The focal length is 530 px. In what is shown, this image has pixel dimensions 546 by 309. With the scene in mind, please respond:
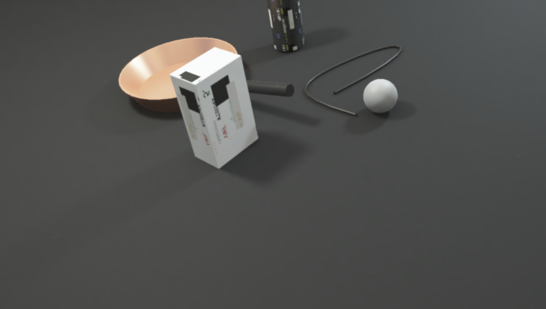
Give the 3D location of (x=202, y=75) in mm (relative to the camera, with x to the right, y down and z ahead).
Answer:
(-103, -115, 777)

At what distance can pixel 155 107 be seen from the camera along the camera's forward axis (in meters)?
1.00

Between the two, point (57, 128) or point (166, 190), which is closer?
point (166, 190)

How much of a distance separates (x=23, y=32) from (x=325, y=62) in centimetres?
88.1

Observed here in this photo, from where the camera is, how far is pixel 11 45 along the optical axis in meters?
1.39

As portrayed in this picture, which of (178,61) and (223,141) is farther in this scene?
(178,61)

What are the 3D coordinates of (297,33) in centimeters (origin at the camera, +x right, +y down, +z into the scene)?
(5.1, -25.1, 110.5)

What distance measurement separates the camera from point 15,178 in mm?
923

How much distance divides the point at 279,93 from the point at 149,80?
357 mm

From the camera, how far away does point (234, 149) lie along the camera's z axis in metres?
0.87

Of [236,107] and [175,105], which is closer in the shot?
[236,107]

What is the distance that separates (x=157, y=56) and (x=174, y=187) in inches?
16.30

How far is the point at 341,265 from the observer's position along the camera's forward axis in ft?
2.20

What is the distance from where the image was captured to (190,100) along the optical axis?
2.611 ft

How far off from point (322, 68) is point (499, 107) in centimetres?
34.1

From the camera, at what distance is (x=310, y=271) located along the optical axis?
0.67m

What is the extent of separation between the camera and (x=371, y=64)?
40.94 inches
